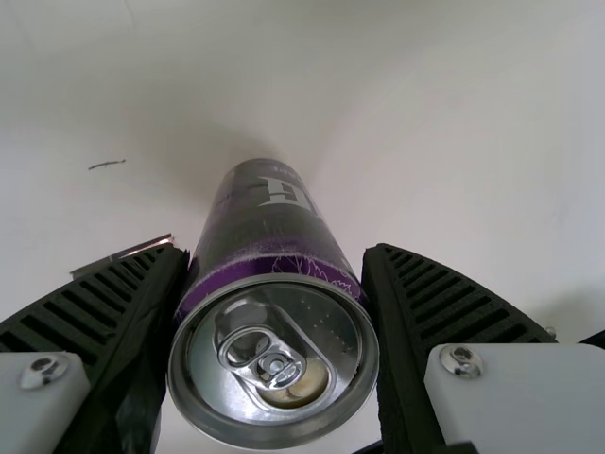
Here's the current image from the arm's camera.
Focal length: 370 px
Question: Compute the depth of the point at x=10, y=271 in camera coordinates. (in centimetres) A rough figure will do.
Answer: ~23 centimetres.

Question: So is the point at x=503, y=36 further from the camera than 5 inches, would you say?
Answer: Yes.

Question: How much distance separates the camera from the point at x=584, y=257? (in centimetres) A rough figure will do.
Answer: ~30 centimetres.

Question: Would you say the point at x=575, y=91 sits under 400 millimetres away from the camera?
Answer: Yes.

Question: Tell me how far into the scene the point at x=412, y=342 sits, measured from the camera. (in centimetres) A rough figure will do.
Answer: ~8 centimetres.

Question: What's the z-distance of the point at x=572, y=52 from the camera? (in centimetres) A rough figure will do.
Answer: ~26 centimetres.

